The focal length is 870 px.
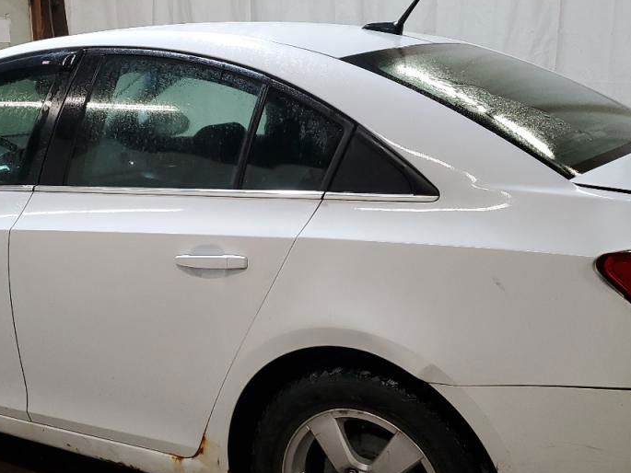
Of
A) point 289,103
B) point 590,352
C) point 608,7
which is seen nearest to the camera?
point 590,352

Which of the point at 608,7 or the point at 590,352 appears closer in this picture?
the point at 590,352

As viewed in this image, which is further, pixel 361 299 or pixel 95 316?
pixel 95 316

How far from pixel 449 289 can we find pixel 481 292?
0.07 meters

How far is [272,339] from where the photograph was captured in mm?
2068

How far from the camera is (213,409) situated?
222 cm

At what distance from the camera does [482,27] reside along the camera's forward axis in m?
5.02

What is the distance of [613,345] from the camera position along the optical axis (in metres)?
1.77

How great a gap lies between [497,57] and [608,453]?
4.48ft

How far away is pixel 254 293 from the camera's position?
208cm

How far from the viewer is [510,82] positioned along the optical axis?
2.49 metres

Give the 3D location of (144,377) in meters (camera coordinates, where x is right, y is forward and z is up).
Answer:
(-0.46, 2.30, -0.38)

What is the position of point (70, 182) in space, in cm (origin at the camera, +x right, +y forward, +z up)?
(-69, 243, 15)

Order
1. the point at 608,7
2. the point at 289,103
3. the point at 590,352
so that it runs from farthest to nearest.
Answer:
the point at 608,7 > the point at 289,103 > the point at 590,352

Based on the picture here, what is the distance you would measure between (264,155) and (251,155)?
4cm

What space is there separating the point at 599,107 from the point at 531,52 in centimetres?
243

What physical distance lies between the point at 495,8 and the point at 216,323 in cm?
342

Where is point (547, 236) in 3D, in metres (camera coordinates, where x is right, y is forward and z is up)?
(0.47, 1.83, 0.00)

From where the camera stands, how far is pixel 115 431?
7.87ft

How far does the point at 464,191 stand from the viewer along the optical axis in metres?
1.95

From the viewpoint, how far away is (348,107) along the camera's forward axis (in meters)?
2.11

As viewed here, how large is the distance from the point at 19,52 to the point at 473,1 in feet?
10.1
